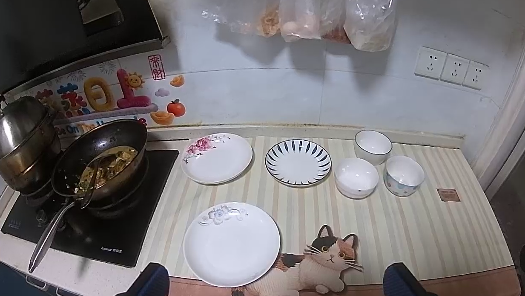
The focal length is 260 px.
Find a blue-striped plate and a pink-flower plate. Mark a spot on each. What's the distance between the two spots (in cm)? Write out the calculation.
Blue-striped plate: at (298, 162), depth ~ 75.3 cm
Pink-flower plate: at (217, 158), depth ~ 77.5 cm
Gap in the image plane ~ 24.2 cm
Depth gap = 77.5 - 75.3 = 2.2 cm
Total distance = sqrt(gap in the image plane**2 + depth gap**2) = sqrt(24.2**2 + 2.2**2) = 24.3 cm
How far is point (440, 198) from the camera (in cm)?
65.5
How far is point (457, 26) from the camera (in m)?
0.483
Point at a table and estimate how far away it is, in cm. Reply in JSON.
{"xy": [423, 231], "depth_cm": 58.8}
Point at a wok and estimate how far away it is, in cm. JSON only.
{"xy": [101, 165], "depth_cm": 65.4}
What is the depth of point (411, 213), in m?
0.625
